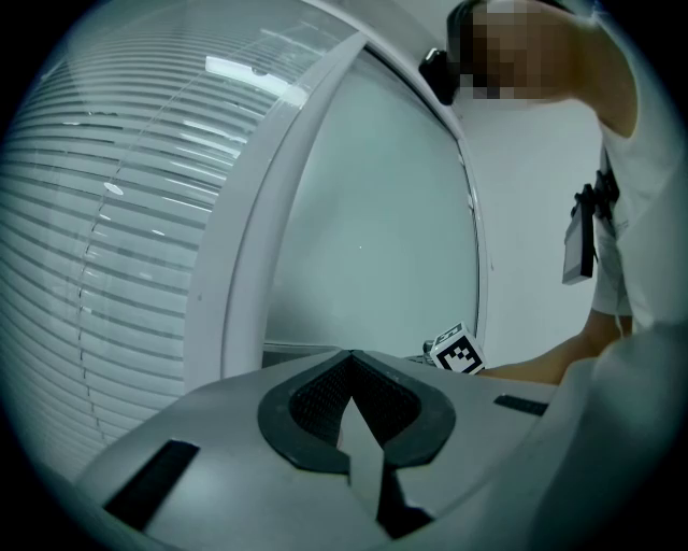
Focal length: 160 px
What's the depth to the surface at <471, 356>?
~19 cm
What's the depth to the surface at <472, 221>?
~81 cm
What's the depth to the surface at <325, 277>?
~32 cm
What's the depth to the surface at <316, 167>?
~32 cm
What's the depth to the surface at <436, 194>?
~62 cm
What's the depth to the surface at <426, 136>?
~67 cm
